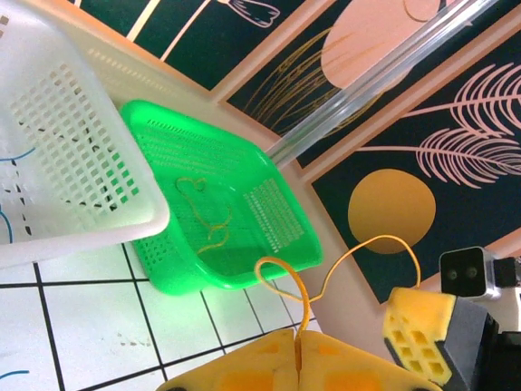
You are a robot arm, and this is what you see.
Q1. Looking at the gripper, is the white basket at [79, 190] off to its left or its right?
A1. left

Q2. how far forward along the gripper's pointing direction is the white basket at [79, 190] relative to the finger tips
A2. approximately 0.266m

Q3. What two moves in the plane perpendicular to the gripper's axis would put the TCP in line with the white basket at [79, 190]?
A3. left 0.215m, down 0.062m

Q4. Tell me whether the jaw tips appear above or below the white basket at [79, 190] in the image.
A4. below

